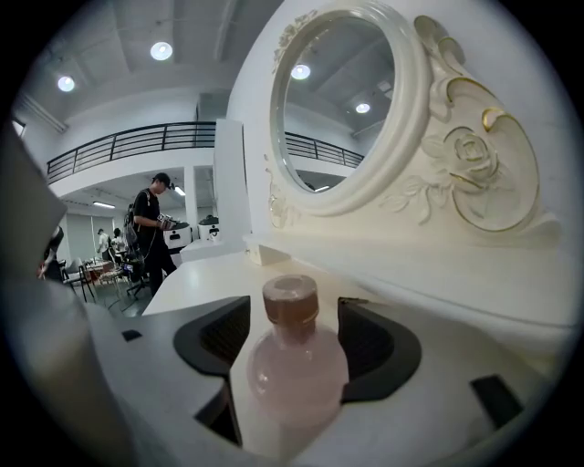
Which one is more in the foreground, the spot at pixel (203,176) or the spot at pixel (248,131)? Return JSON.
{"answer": "spot at pixel (248,131)"}
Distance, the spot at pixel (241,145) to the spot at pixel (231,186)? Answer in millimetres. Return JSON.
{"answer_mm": 417}
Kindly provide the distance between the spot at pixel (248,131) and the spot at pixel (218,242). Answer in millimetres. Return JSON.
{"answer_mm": 992}
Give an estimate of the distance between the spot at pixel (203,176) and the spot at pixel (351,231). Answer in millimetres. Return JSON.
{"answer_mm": 4308}
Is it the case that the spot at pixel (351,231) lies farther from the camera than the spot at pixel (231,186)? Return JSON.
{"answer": false}
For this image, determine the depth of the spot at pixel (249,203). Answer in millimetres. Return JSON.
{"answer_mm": 1171}
